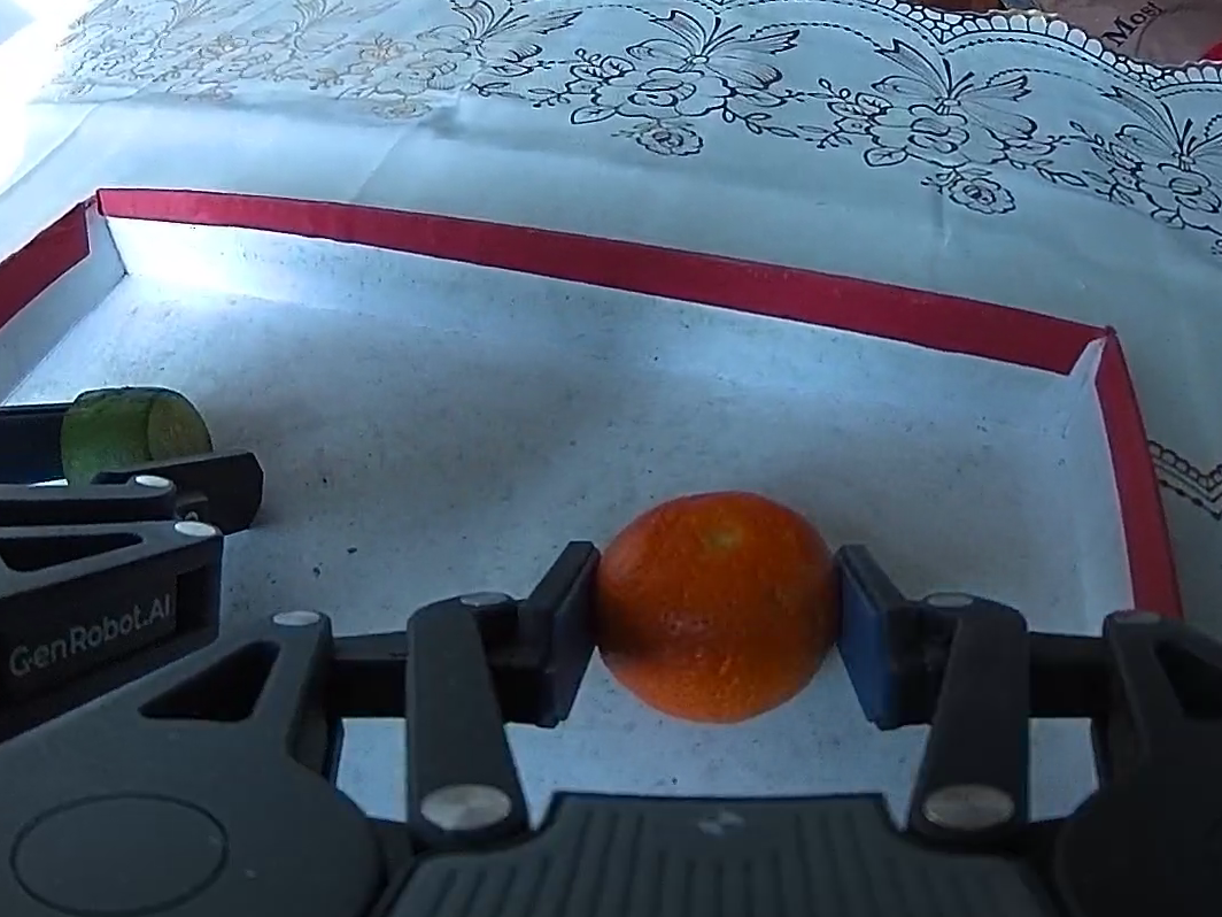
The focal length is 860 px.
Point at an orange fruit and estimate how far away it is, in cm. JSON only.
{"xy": [714, 592], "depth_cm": 12.7}
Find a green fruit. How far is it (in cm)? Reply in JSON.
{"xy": [114, 426], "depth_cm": 16.4}
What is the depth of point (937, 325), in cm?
21.0
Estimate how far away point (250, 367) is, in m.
0.224
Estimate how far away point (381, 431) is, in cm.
20.8
